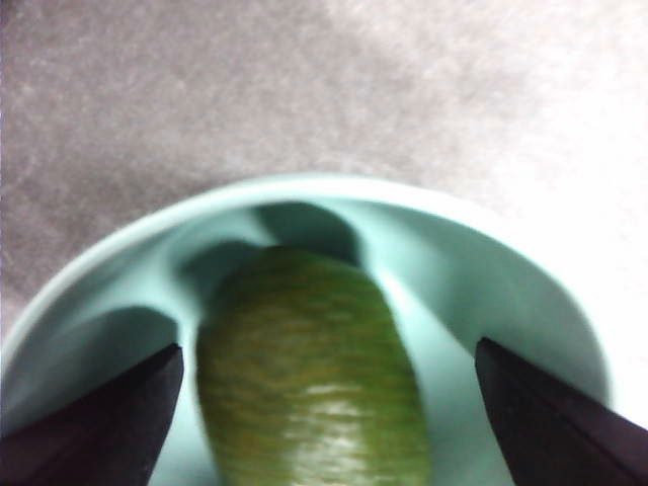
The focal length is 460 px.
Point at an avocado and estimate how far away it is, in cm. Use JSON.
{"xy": [309, 381], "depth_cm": 9.3}
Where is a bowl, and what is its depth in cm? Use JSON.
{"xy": [122, 252], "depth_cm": 11.8}
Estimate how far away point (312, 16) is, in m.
0.11
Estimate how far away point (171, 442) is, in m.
0.14
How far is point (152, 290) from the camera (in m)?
0.13
